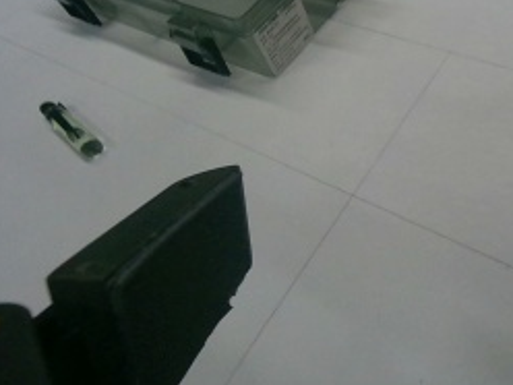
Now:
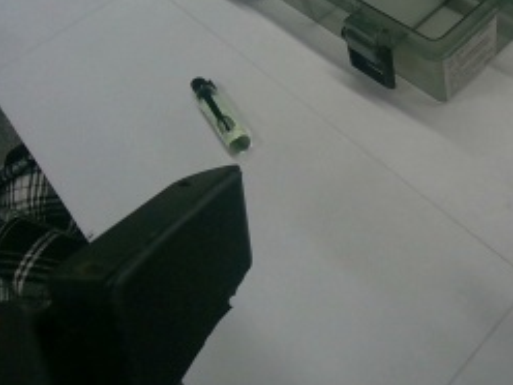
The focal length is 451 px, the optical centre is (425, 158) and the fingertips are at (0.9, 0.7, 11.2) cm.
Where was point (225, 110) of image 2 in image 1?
[76, 124]
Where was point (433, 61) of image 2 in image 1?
[244, 37]
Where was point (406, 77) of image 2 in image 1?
[238, 64]
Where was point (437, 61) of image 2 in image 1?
[247, 37]
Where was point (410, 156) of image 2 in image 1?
[247, 125]
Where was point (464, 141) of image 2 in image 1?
[292, 104]
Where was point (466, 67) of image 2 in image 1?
[284, 43]
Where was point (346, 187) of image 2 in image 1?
[193, 162]
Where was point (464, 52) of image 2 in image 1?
[275, 29]
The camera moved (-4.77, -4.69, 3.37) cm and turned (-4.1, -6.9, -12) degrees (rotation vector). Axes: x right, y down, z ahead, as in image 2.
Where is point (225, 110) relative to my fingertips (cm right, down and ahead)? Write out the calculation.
Match in image 1: (76, 124)
Lens distortion: small
Without the rotation = (76, 124) rotated by (4.1, 6.9, 12) degrees = (168, 33)
Disparity in y = 33 - 110 = -77 px
Pixels from centre = 33 - 158 = -125 px
Depth = (focal length · move down - pixels from centre · move ahead) / disparity = (451 · (-4.69) - (-125) · 3.37) / (-77) = (-2115.19 - (-421.25)) / (-77) = -1693.94 / (-77) = 22.0 cm
Right of the camera = (x - centre x) · depth / focal length = (225 - 425) · 22.0 / 451 = -9.8 cm
Down from the camera = (y - centre y) · depth / focal length = (110 - 158) · 22.0 / 451 = -2.3 cm
From the fingertips = (right, down, depth) - fingertips = (-9.8, -2.3, 22.0) - (0.9, 0.7, 11.2) = (-10.7, -3.0, 10.8) cm
Between the fingers? no
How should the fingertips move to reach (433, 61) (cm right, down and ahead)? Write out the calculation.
Match in image 1: (244, 37)
Lens distortion: small
Without the rotation = (244, 37) rotated by (4.1, 6.9, 12) degrees = (332, -22)
Disparity in x = 332 - 433 = -101 px
Pixels from centre = 332 - 425 = -93 px
Depth = (focal length · move right - pixels from centre · move ahead) / disparity = (451 · (-4.77) - (-93) · 3.37) / (-101) = (-2151.27 - (-313.41)) / (-101) = -1837.86 / (-101) = 18.2 cm
Right of the camera = (x - centre x) · depth / focal length = (433 - 425) · 18.2 / 451 = 0.3 cm
Down from the camera = (y - centre y) · depth / focal length = (61 - 158) · 18.2 / 451 = -3.9 cm
From the fingertips = (right, down, depth) - fingertips = (0.3, -3.9, 18.2) - (0.9, 0.7, 11.2) = (-0.6, -4.6, 7.0) cm
Between the fingers? no
